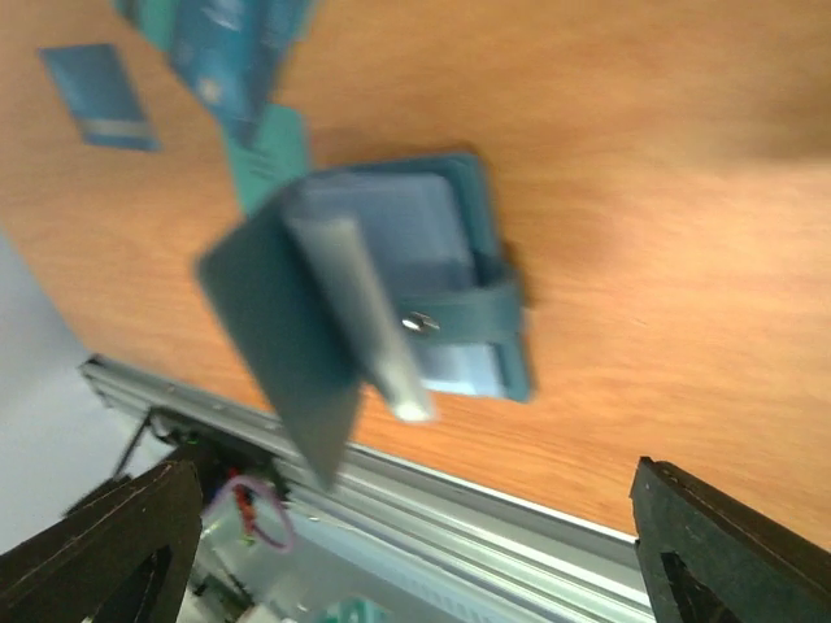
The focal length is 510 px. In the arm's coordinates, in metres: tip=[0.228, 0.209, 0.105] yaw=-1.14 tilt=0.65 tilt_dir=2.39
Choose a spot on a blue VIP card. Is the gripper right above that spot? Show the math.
Blue VIP card: pixel (91, 78)
Spot straight below the gripper: (598, 254)
Offset right in the image: about -0.275 m
Offset up in the image: about 0.012 m
Image right, in the arm's axes = (cos(yaw), sin(yaw)) = (cos(-1.14), sin(-1.14)) = (0.418, -0.909)
Image up, in the arm's axes = (-sin(yaw), cos(yaw)) = (0.909, 0.418)
Move = offset right * image right + offset up * image up = -0.275 * (0.418, -0.909) + 0.012 * (0.909, 0.418) = (-0.104, 0.255) m
Target = tip + move = (0.228, 0.209) + (-0.104, 0.255) = (0.124, 0.464) m
Length of the move = sqrt((-0.104)^2 + 0.255^2) = 0.275 m
Lined up (within 0.02 m)? 0.275 >= 0.02, so no
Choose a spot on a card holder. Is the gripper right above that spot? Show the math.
Card holder: pixel (370, 271)
Spot straight below the gripper: (598, 254)
Offset right in the image: about -0.066 m
Offset up in the image: about -0.016 m
Image right, in the arm's axes = (cos(yaw), sin(yaw)) = (cos(-1.14), sin(-1.14)) = (0.418, -0.909)
Image up, in the arm's axes = (-sin(yaw), cos(yaw)) = (0.909, 0.418)
Move = offset right * image right + offset up * image up = -0.066 * (0.418, -0.909) + (-0.016) * (0.909, 0.418) = (-0.042, 0.053) m
Target = tip + move = (0.228, 0.209) + (-0.042, 0.053) = (0.186, 0.262) m
Length of the move = sqrt((-0.042)^2 + 0.053^2) = 0.068 m
Lined up (within 0.02 m)? 0.068 >= 0.02, so no
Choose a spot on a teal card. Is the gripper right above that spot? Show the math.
Teal card: pixel (275, 158)
Spot straight below the gripper: (598, 254)
Offset right in the image: about -0.140 m
Offset up in the image: about -0.002 m
Image right, in the arm's axes = (cos(yaw), sin(yaw)) = (cos(-1.14), sin(-1.14)) = (0.418, -0.909)
Image up, in the arm's axes = (-sin(yaw), cos(yaw)) = (0.909, 0.418)
Move = offset right * image right + offset up * image up = -0.140 * (0.418, -0.909) + (-0.002) * (0.909, 0.418) = (-0.060, 0.126) m
Target = tip + move = (0.228, 0.209) + (-0.060, 0.126) = (0.168, 0.335) m
Length of the move = sqrt((-0.060)^2 + 0.126^2) = 0.140 m
Lined up (within 0.02 m)? 0.140 >= 0.02, so no
